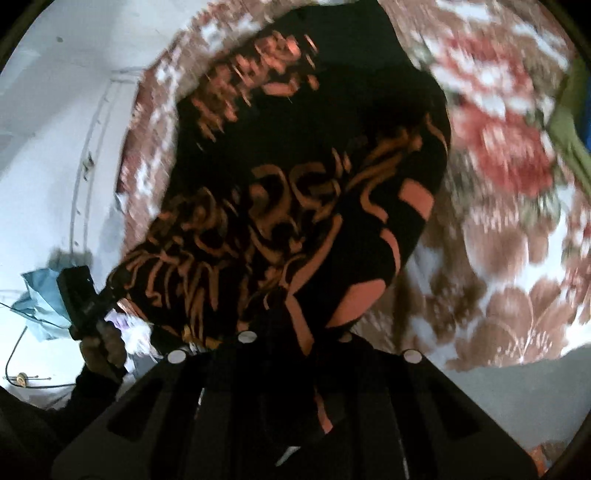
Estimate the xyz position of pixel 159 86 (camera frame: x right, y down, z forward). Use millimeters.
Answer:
(-626, -698, 723)

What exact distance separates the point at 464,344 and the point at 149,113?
1.222m

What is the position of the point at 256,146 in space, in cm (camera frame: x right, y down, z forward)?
(-6.6, -15.5, 35.6)

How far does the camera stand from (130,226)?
27.99 inches

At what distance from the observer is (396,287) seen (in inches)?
10.14

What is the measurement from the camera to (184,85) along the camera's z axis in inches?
23.60

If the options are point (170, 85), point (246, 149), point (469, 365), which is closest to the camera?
point (469, 365)

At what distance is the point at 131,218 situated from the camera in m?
0.710

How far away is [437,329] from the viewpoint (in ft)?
0.742

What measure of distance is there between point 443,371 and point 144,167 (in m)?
1.010

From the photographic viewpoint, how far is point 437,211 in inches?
9.15

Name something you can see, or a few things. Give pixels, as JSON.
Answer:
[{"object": "bedspread", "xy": [517, 222]}, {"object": "light blue cloth", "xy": [41, 295]}, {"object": "green cloth", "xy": [569, 137]}, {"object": "garment", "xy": [296, 185]}]

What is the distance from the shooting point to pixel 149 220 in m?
0.616

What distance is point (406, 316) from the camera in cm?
24.8

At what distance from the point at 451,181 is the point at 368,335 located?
22.4 centimetres

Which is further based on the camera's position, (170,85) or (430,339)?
(170,85)

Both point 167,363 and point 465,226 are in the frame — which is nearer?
point 167,363

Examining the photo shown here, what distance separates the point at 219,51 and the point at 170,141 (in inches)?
13.34
